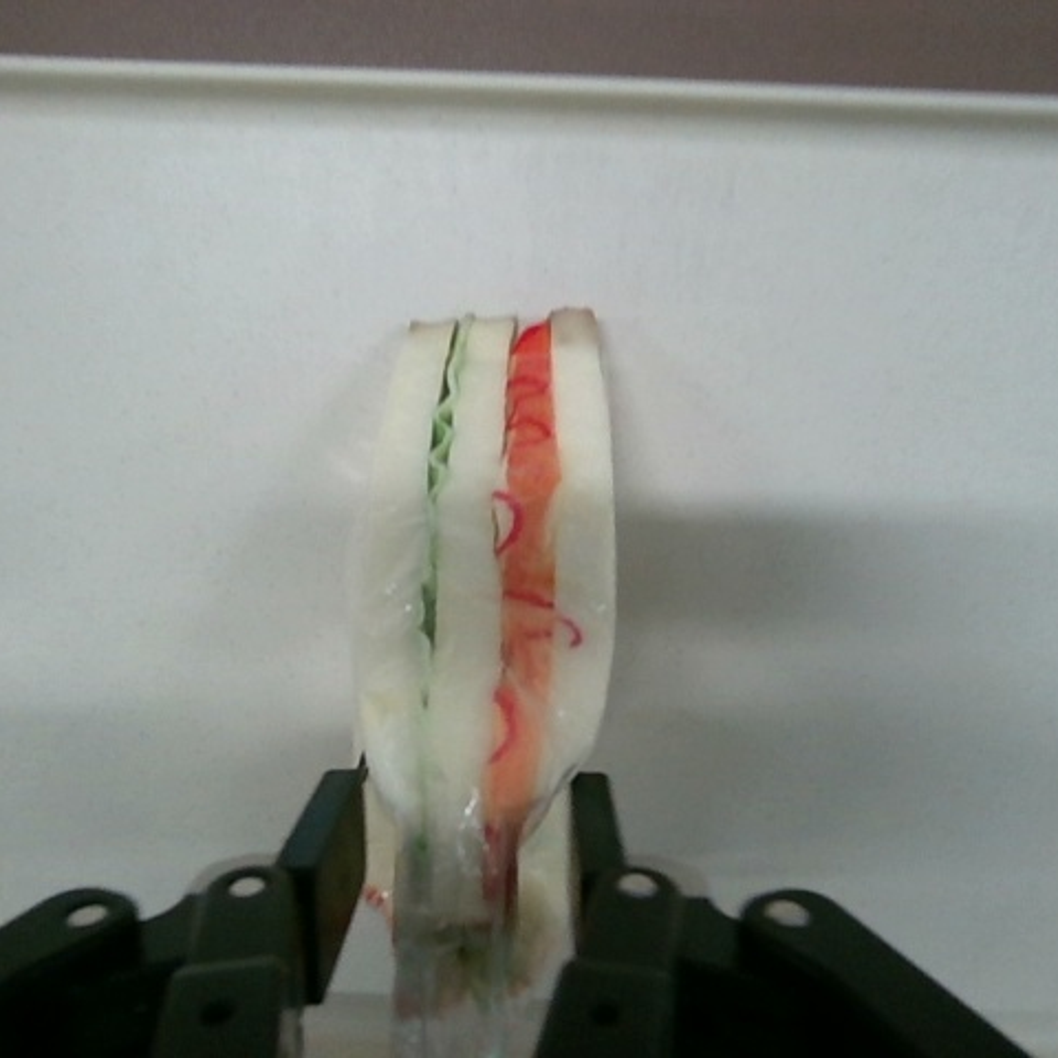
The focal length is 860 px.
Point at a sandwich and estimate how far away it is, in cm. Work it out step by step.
Pixel: (483, 640)
Endpoints: (355, 683), (607, 683)
Size in pixels = 607 - 355 = 252 px
Physical size ~ 4.6 cm
Distance = focal length * physical size / size in pixels = 860 * 4.6 / 252 = 15.7 cm
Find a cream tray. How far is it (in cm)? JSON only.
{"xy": [968, 441], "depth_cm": 22.0}
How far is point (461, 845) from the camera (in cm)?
15.2
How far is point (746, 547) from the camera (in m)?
0.225
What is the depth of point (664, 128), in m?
0.205
